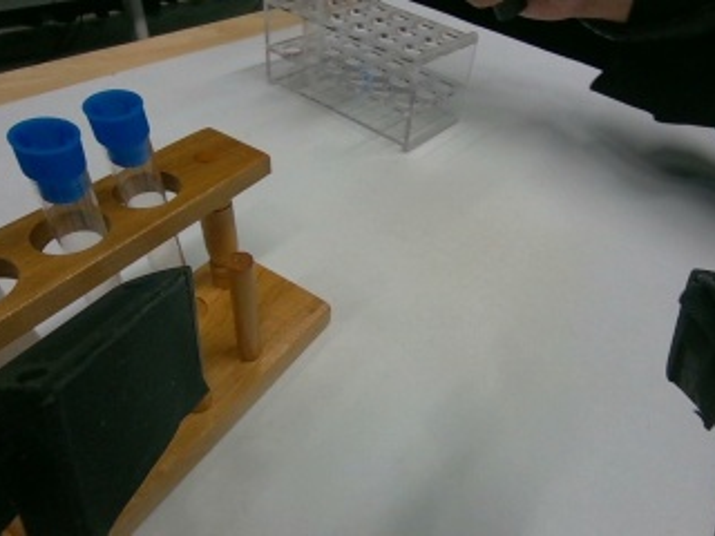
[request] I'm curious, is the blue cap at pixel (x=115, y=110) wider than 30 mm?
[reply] no
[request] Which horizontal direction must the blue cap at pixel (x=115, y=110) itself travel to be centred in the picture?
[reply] right
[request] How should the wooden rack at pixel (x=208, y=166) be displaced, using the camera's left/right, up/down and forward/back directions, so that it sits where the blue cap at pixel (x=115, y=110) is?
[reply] 13 mm left, 8 mm up, 42 mm back
